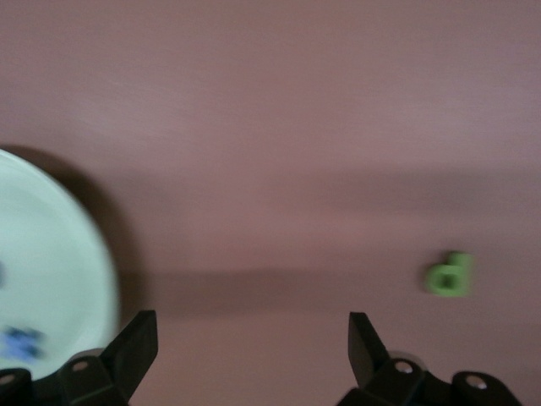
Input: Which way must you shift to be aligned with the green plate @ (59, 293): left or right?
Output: left
